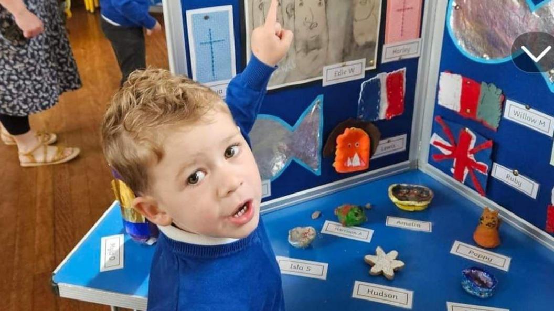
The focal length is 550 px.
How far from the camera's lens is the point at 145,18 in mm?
2178

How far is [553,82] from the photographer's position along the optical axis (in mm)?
945

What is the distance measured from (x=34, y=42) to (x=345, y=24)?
1511 mm

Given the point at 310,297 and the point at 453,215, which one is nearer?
the point at 310,297

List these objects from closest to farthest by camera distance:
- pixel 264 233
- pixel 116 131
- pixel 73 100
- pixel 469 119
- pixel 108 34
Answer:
pixel 116 131
pixel 264 233
pixel 469 119
pixel 108 34
pixel 73 100

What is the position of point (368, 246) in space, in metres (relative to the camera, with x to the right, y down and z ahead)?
(0.18, 0.18, 1.08)

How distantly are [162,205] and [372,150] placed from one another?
2.11 ft

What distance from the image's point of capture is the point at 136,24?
2264mm

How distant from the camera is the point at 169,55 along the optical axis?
96 cm

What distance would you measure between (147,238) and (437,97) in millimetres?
684

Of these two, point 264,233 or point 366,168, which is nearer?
point 264,233

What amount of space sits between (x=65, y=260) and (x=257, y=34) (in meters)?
0.57

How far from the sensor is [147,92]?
2.28ft

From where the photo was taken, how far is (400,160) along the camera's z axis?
130 cm

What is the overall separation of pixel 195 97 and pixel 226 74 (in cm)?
32

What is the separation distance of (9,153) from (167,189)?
2.26m

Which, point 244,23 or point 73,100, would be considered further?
point 73,100

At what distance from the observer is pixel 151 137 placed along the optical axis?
658mm

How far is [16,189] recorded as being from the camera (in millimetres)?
2367

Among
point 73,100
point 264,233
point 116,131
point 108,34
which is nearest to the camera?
point 116,131

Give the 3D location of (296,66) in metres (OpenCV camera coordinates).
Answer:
(0.04, -0.17, 1.06)

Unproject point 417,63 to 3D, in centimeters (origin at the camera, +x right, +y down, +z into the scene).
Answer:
(30, -20, 119)

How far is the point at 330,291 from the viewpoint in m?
0.98
